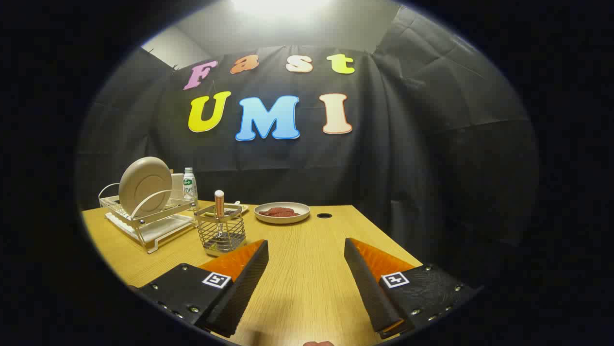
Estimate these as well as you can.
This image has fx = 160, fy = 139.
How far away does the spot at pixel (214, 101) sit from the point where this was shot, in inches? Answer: 30.9 in.
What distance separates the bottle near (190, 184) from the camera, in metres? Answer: 0.510 m.
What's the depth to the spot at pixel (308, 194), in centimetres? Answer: 80.1 cm.
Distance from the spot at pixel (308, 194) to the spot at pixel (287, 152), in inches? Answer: 10.5 in.
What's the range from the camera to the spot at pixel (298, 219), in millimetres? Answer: 470 mm.
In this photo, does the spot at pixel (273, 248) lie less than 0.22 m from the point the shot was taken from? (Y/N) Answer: N.
